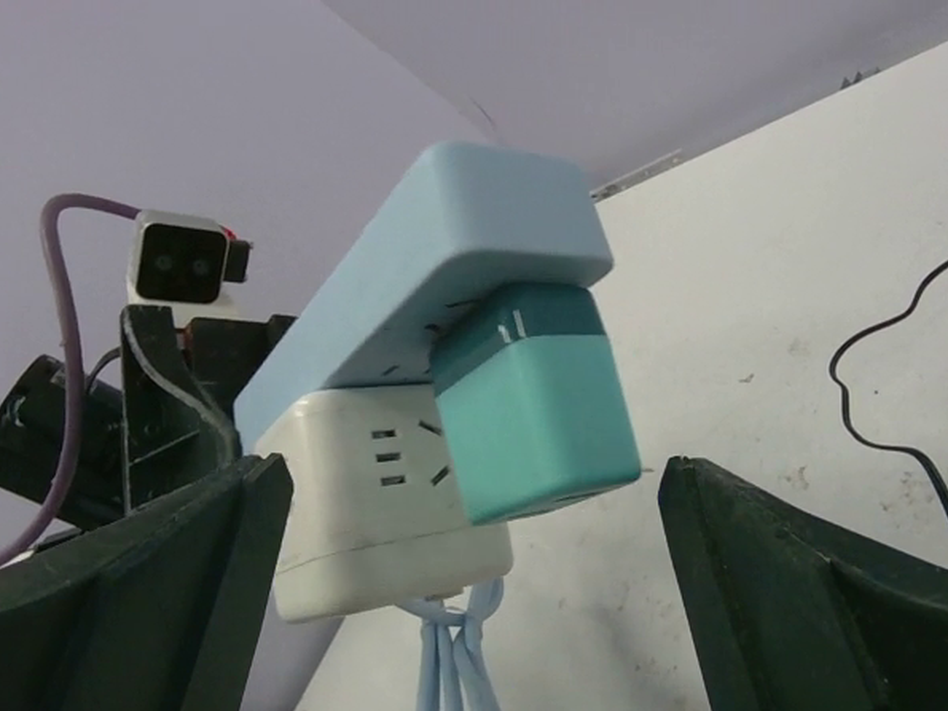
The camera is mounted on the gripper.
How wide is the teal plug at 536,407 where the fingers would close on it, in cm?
4.0
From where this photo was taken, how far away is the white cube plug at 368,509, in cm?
17.5
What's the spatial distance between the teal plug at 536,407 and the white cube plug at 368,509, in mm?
68
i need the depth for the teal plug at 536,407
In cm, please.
12.7
